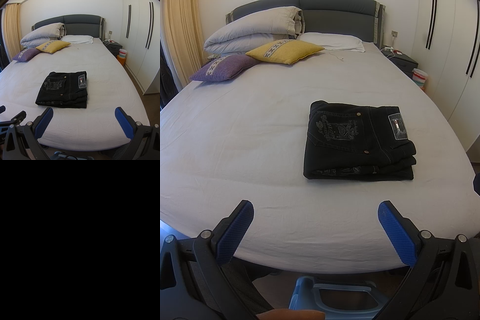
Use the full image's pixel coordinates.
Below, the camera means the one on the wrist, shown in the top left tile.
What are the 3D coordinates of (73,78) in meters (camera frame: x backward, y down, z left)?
(-0.421, -0.008, 0.034)

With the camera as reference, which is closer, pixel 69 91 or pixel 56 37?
pixel 69 91

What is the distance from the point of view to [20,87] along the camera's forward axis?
0.43 meters

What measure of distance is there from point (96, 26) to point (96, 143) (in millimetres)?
2250

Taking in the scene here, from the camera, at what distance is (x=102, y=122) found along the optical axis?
10.04 inches

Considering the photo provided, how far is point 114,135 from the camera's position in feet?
0.67

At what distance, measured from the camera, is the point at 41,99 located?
1.068ft

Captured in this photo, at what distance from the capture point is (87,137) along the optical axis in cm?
21.2

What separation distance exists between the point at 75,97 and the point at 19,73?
69.2 cm

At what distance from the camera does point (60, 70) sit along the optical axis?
1.851 ft

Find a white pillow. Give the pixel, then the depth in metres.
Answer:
(78,39), 1.449 metres

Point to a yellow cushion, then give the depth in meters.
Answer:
(53, 46), 0.907 meters

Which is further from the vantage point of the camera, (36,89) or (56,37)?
(56,37)

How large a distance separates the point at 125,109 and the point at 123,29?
7.696ft

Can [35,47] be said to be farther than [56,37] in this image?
No

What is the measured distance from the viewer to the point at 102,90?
0.39 m

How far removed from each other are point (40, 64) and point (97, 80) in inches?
22.45

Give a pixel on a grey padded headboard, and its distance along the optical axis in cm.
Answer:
(82, 25), 163.2 cm

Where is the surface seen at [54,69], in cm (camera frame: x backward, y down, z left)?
(-58.0, -8.6, 20.1)

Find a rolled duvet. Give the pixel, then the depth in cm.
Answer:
[43,34], 117.8 cm

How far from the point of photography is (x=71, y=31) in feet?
5.55

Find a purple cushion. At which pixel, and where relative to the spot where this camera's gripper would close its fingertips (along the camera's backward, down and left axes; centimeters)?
[27, 54], offset (-67.0, -40.4, 72.1)

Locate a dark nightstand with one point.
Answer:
(114, 47)
